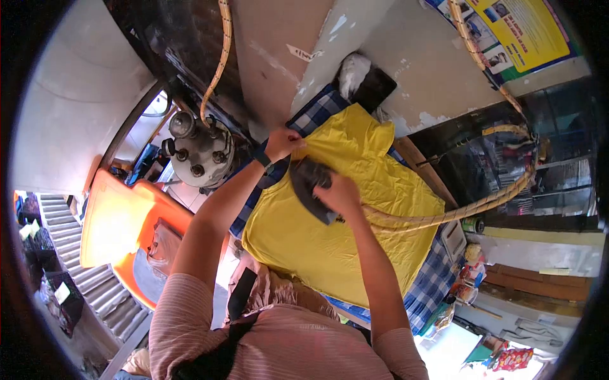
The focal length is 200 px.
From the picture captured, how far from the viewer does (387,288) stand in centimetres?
31.8

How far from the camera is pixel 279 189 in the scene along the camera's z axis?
20.49 inches

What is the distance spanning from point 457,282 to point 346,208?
2.698 ft

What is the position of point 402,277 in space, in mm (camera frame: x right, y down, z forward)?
(324, 340, 597)

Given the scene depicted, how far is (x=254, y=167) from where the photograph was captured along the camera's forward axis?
390 mm

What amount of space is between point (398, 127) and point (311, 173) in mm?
369

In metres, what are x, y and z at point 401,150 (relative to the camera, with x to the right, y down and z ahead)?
(0.329, -0.122, 0.666)

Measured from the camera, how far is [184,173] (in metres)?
0.64

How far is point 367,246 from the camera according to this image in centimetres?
36.3

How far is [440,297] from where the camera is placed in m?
0.65

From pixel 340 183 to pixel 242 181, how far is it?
0.20m

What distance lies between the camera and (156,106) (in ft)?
3.39

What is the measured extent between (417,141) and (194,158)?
2.842ft

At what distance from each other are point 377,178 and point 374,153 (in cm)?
7.6

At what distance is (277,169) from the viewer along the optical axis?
516mm

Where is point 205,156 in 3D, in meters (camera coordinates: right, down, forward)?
(-0.421, -0.106, 0.681)

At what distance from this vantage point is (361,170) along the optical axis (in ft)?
1.87
